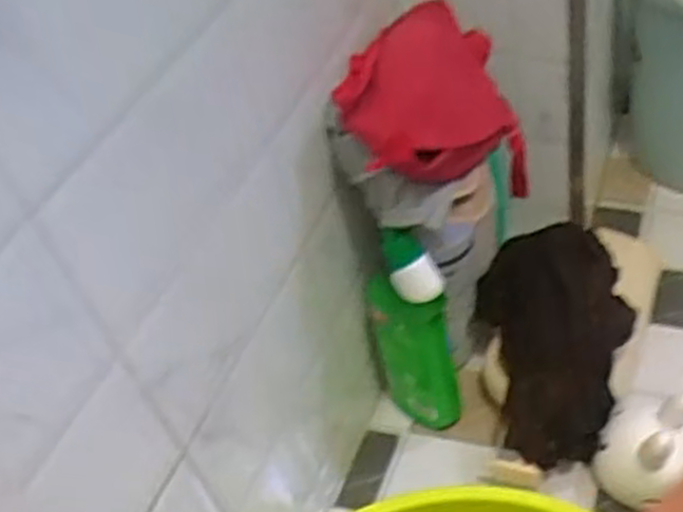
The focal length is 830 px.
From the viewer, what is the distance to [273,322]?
71.6cm

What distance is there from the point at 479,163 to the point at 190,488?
341 mm

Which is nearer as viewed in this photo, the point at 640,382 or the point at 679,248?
the point at 640,382

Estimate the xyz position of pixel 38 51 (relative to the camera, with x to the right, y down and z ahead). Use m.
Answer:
(-0.134, -0.093, 0.452)

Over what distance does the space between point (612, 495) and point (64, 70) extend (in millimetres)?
565

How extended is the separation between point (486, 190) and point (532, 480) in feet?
0.904

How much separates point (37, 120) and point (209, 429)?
0.812 feet

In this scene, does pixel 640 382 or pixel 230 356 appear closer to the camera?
pixel 230 356

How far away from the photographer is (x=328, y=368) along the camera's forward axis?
812 millimetres

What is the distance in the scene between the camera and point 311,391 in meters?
0.792

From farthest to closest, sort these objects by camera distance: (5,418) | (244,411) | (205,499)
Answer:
1. (244,411)
2. (205,499)
3. (5,418)

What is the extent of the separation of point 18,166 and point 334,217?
14.11 inches

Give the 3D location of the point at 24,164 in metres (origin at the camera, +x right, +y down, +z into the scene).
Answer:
(-0.139, -0.039, 0.441)

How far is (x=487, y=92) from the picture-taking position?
77.8 centimetres

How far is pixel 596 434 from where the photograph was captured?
75.3 centimetres

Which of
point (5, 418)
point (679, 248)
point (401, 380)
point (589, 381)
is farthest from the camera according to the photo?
point (679, 248)

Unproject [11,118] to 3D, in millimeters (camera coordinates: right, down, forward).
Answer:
(-142, -59, 437)

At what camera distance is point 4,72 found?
1.431ft

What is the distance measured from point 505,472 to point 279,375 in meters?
0.231

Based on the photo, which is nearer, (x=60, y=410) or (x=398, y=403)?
(x=60, y=410)

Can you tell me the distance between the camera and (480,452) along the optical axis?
0.822m

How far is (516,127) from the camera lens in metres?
0.748

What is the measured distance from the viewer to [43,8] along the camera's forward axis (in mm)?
456
